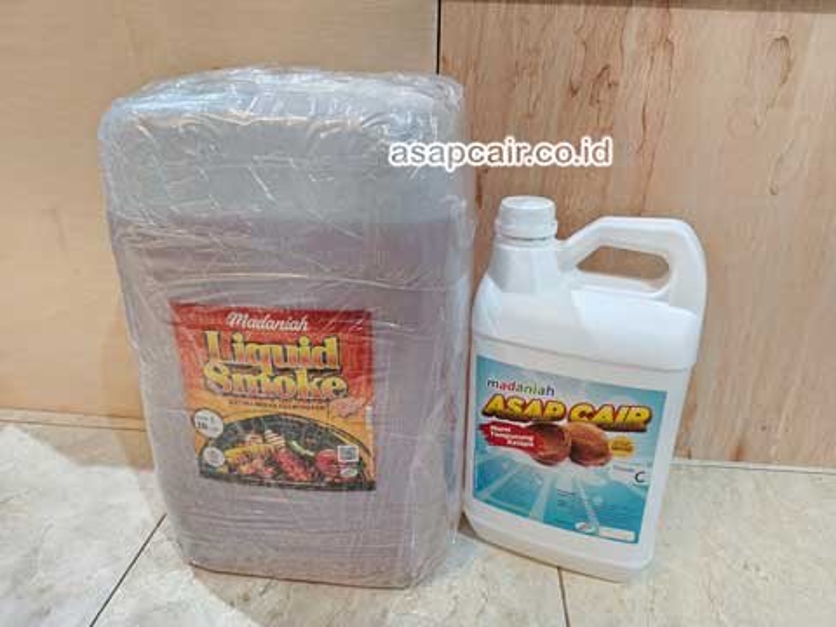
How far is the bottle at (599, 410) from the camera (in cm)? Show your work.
Edges: (612, 215), (544, 562)
True size ≈ 32.3 cm
Size in the image = √((612 - 544)² + (562 - 215)²) = 354 px
Focal length ≈ 560 px
Depth = focal length · true size / size in the image = 560 · 32.3 / 354 = 51.1 cm
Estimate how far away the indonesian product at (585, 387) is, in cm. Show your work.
Edges: (607, 215), (549, 564)
True size ≈ 32.2 cm
Size in the image = √((607 - 549)² + (564 - 215)²) = 354 px
Depth = focal length · true size / size in the image = 560 · 32.2 / 354 = 50.9 cm
